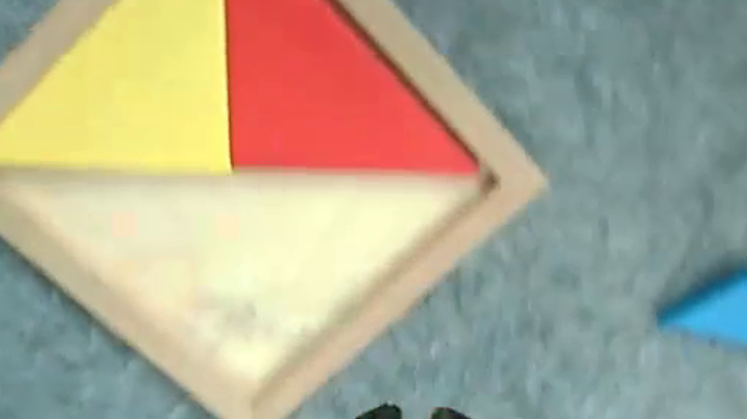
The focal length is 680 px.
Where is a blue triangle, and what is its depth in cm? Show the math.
Pixel: (740, 311)
Opposite edges: (728, 341), (740, 274)
Size in the image = √((740 - 728)² + (341 - 274)²) = 68 px
Physical size ≈ 2.1 cm
Distance from the camera = focal length · physical size / size in the image = 680 · 2.1 / 68 = 21.0 cm
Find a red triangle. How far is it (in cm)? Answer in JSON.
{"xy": [318, 100], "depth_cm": 18.0}
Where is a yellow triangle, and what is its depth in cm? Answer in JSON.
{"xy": [132, 100], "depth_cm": 17.8}
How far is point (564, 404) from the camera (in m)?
0.220
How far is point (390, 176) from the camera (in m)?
0.193
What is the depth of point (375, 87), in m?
0.181
